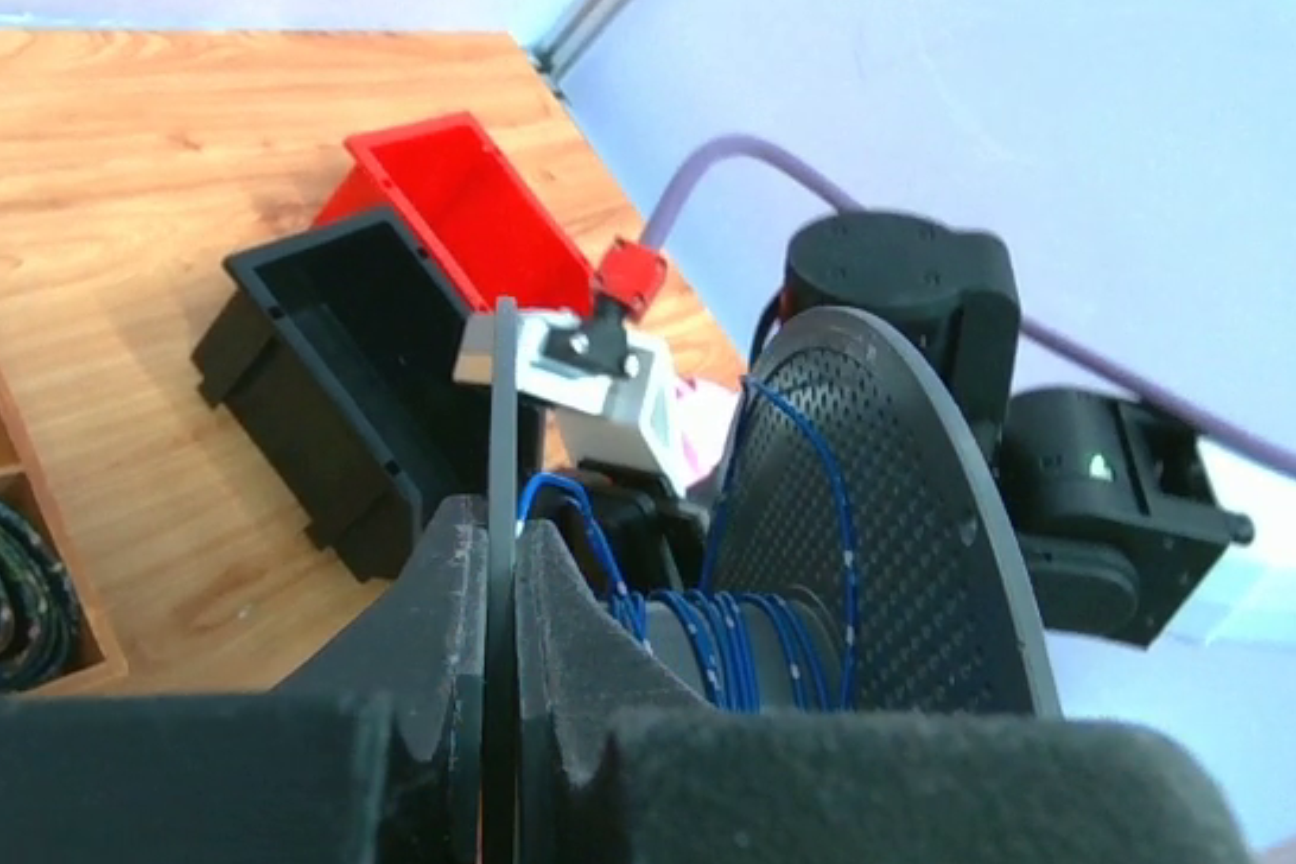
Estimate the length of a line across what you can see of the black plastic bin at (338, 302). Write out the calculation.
Actual span ≈ 13.2 cm
Opposite edges: (264, 452), (464, 300)
Apparent span = √((464 - 264)² + (452 - 300)²) = 251 px
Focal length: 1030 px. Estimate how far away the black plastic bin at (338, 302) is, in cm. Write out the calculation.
Distance = focal length × actual span / apparent span = 1030 × 13.2 / 251 = 54.2 cm
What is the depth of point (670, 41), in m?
0.917
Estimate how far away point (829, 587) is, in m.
0.176
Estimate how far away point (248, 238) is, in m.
0.594
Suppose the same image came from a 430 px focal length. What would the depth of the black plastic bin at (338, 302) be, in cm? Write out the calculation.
Distance = focal length × actual span / apparent span = 430 × 13.2 / 251 = 22.6 cm
